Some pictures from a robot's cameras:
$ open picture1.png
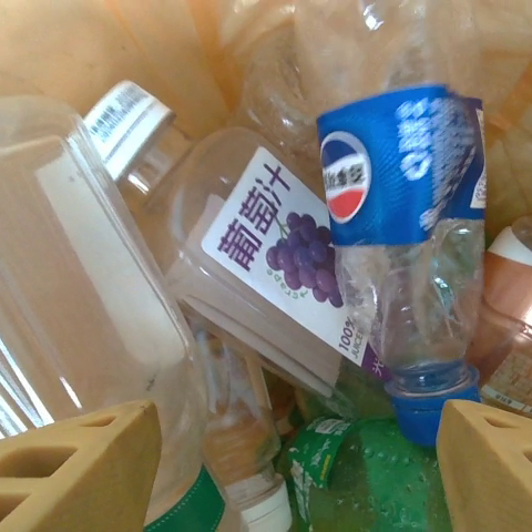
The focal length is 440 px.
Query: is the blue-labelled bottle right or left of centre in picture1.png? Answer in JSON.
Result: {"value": "right"}
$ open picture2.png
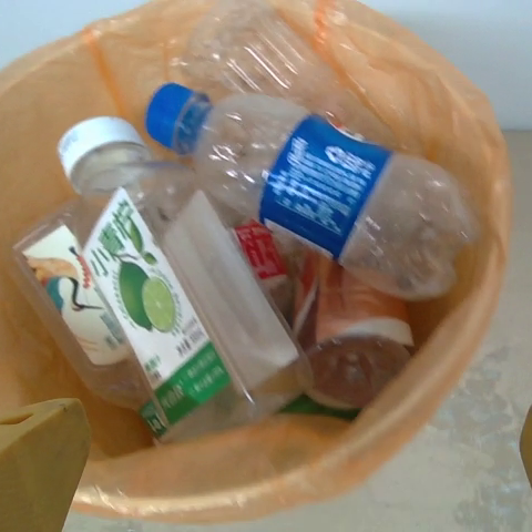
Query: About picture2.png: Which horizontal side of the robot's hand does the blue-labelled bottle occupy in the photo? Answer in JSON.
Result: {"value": "right"}
